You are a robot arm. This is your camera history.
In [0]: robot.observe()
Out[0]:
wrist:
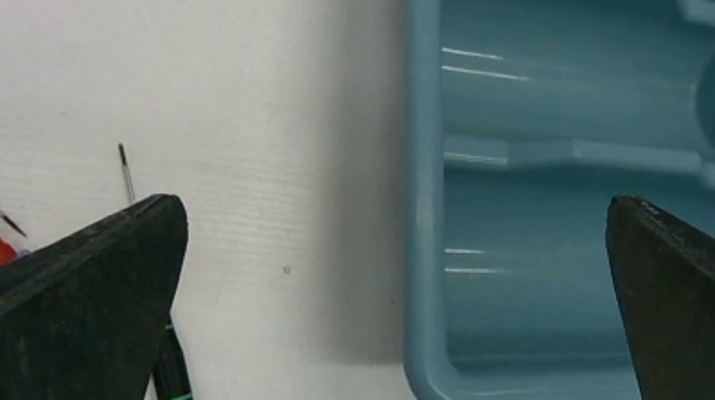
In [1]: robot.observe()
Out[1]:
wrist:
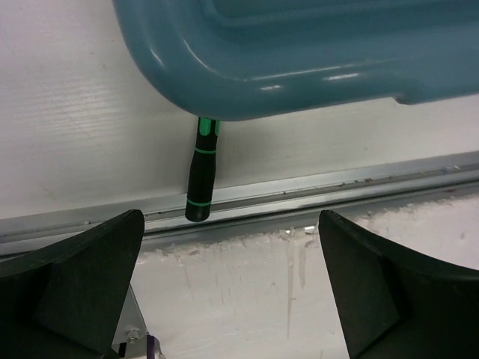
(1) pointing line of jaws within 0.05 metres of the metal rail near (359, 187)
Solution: no
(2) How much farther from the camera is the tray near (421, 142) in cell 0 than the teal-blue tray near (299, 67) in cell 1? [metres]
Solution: 0.250 metres
